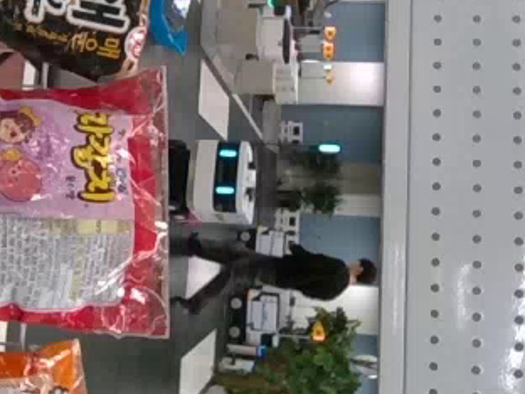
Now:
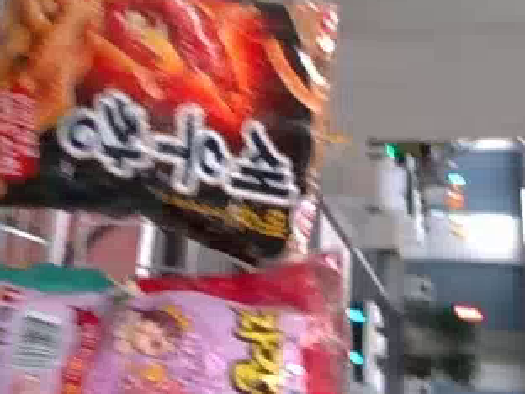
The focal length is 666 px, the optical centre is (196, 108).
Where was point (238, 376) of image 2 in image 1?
[77, 156]
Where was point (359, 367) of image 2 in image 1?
[229, 197]
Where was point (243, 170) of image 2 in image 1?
[82, 4]
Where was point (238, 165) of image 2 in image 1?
[78, 0]
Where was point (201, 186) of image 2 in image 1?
[47, 16]
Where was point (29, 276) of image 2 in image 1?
out of view
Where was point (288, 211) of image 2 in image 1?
[121, 37]
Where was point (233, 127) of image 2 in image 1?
out of view
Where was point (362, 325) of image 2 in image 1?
[234, 160]
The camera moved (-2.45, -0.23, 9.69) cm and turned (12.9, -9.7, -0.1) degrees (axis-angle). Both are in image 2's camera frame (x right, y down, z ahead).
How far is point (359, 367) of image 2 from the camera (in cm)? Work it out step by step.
Same point in image 1: (229, 197)
Lens distortion: small
Without the rotation = (229, 197) rotated by (-12.9, 9.7, 0.1) degrees = (350, 362)
Shift in x = 350 − 359 = -9 px, too small to triangulate
Depth by eye ≈ 434.7 cm
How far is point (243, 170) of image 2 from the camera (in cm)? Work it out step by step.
Same point in image 1: (82, 4)
Lens distortion: small
Without the rotation = (82, 4) rotated by (-12.9, 9.7, 0.1) degrees = (197, 156)
Shift in x = 197 − 243 = -46 px
Pixels from centre = 197 − 196 = 1 px
Depth = (focal length × move right − pixels from centre × move ahead) / shift = (666 × (-2.45) − 1 × 9.69) / (-46) = (-1631.7 − 9.69) / (-46) = -1641.39 / (-46) = 35.7 cm
